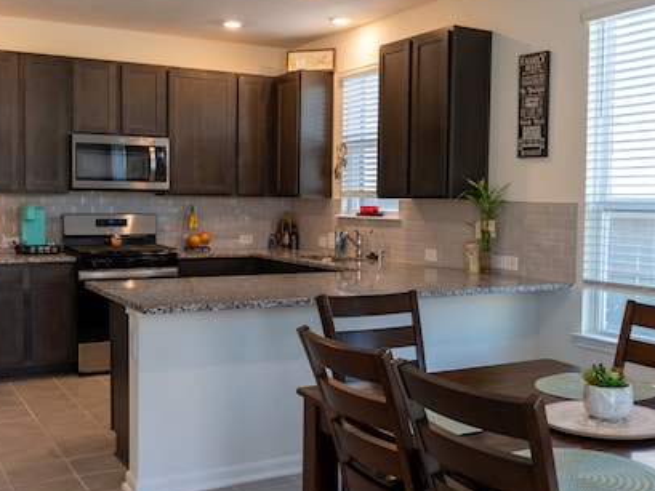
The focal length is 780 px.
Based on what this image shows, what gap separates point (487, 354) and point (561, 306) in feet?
1.57

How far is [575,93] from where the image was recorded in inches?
161

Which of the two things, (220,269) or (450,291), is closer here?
(450,291)

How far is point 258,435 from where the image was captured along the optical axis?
144 inches

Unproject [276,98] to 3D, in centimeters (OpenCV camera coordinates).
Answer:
(-43, -125, 662)

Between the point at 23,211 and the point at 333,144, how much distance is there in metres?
2.43

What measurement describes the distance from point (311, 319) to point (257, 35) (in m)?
3.43

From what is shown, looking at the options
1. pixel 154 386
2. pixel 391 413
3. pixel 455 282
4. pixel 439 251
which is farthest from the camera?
pixel 439 251

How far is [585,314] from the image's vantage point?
13.4 ft

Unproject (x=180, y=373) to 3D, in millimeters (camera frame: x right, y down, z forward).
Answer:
(-645, 562, 3462)

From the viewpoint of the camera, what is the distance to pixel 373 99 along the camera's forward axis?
19.1 ft

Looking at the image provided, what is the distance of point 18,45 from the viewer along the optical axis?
597 cm

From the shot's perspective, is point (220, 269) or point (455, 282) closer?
point (455, 282)

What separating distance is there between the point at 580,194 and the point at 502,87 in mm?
900

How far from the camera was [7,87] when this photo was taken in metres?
5.68

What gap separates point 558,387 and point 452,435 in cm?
97

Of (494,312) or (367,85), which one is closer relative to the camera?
(494,312)

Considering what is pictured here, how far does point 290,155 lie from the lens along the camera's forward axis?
6389mm

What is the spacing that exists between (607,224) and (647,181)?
0.32 metres

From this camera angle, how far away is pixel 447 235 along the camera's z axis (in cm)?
505

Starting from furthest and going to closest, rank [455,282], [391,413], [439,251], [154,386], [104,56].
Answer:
[104,56] → [439,251] → [455,282] → [154,386] → [391,413]

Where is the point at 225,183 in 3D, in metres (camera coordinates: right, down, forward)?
(-0.85, -0.52, 6.50)

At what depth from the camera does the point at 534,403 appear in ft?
4.29
